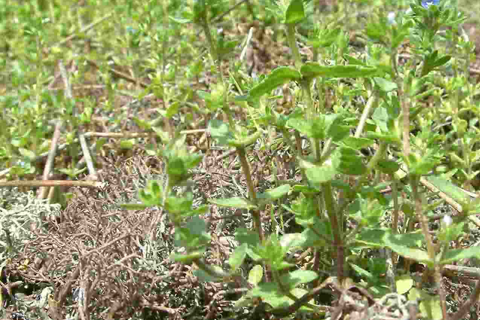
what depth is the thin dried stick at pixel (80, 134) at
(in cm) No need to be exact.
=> 37 centimetres
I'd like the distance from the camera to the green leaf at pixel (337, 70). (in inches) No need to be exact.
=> 11 inches
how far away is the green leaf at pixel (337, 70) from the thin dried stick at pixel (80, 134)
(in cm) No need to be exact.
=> 13 centimetres
